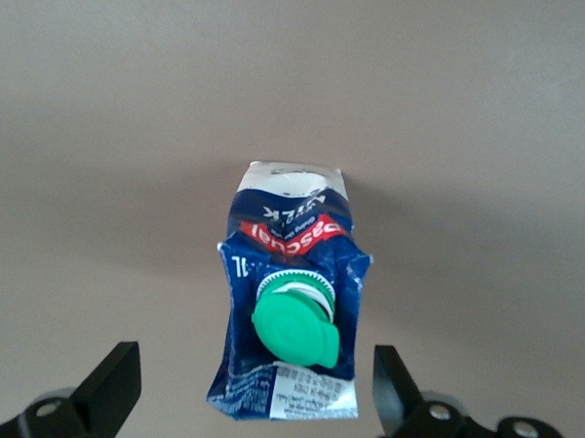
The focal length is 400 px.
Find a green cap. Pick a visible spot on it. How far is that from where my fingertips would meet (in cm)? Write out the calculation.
Where the fingertips would meet: at (260, 354), depth ≈ 16.4 cm
Green cap: at (295, 310), depth ≈ 13.1 cm
Ahead = object depth - fingertip depth = 13.1 - 16.4 = -3.3 cm
Right of the fingertips ≈ 1.3 cm
Down from the fingertips ≈ -2.7 cm
Distance = √(ahead² + right² + down²) = √((-3.3)² + 1.3² + (-2.7)²) = 4.5 cm
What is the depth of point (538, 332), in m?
0.349
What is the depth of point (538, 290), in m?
0.339
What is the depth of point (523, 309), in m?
0.344
